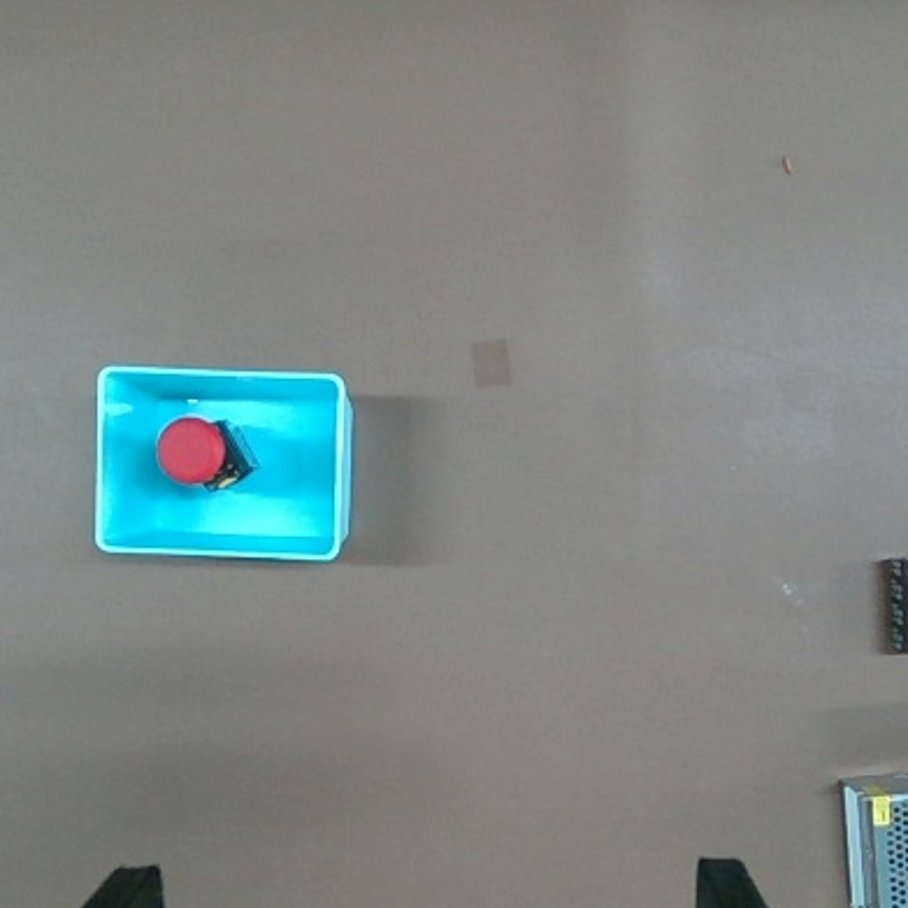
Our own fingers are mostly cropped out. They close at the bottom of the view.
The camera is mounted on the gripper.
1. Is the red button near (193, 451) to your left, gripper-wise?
Yes
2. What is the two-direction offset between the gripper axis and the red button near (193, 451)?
16.1 cm left / 8.4 cm up
